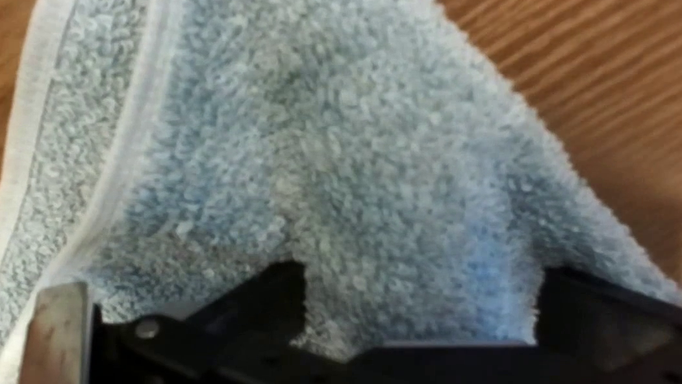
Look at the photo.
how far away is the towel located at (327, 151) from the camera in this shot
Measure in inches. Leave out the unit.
4.8
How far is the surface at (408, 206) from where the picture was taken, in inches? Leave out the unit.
4.8
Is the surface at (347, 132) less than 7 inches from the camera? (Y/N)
Y
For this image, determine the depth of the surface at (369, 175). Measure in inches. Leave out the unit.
4.7
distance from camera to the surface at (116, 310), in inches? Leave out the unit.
5.3
